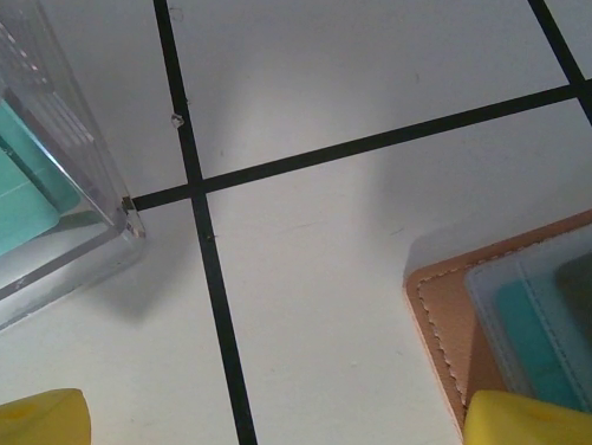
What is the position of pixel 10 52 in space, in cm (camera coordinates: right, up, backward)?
(-5.6, 3.3, -9.0)

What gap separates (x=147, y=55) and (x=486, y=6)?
0.310 ft

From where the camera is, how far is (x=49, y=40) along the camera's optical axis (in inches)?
5.36

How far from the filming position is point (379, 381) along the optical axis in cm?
10.1

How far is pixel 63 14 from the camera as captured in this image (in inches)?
5.51

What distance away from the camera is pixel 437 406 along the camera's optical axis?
0.099m

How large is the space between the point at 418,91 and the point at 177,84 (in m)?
0.065

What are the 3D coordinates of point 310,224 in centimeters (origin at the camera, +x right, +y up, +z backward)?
(0.3, -0.1, -11.4)

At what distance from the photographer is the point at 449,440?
0.317 ft

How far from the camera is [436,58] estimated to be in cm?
12.7

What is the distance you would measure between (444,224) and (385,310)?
2.5 centimetres

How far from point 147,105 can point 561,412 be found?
117 millimetres

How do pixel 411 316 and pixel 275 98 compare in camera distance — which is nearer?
pixel 411 316

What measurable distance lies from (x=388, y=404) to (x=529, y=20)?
0.106m

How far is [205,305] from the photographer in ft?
0.357

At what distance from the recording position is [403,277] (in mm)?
108

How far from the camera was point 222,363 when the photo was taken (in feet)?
0.341

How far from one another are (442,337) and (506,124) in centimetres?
5.6

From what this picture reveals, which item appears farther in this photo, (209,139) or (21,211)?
(209,139)

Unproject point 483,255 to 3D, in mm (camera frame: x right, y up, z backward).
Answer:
(43, -7, -109)
